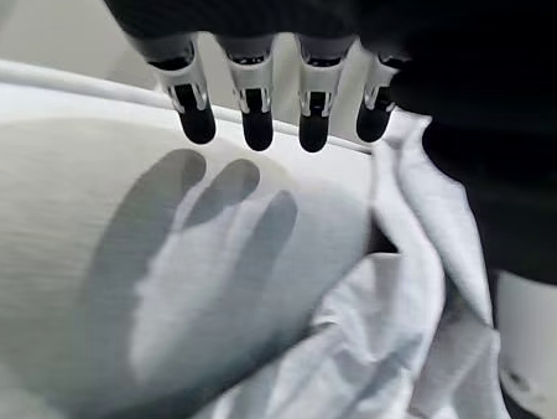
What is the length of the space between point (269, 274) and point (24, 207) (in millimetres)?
100

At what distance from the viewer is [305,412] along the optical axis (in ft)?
0.606

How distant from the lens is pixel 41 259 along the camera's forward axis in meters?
0.128

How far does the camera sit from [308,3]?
0.231 ft

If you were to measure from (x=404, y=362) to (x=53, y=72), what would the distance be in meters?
0.219

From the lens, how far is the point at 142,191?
147mm

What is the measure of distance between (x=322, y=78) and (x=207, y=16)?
0.174ft

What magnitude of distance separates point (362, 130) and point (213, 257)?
0.082 metres

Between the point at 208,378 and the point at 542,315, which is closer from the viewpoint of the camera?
the point at 542,315

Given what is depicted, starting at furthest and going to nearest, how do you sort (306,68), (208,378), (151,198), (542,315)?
(208,378) → (151,198) → (306,68) → (542,315)

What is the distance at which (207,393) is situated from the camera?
0.618ft

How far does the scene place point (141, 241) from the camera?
0.477 ft

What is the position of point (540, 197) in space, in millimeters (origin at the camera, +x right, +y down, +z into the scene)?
(39, -2, 55)

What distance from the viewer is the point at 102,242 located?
13.7cm

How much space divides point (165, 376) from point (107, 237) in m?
0.072

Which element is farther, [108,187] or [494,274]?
[108,187]

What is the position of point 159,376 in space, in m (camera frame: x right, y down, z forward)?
(-0.051, 0.072, 0.169)

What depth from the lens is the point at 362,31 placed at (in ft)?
0.210

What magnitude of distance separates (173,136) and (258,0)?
9.9 cm

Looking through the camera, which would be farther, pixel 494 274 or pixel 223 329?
pixel 223 329

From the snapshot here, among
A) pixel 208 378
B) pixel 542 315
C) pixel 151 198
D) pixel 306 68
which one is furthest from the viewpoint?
pixel 208 378

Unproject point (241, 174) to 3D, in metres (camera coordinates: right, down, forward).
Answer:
(-0.016, -0.016, 0.179)

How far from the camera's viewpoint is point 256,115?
146 mm
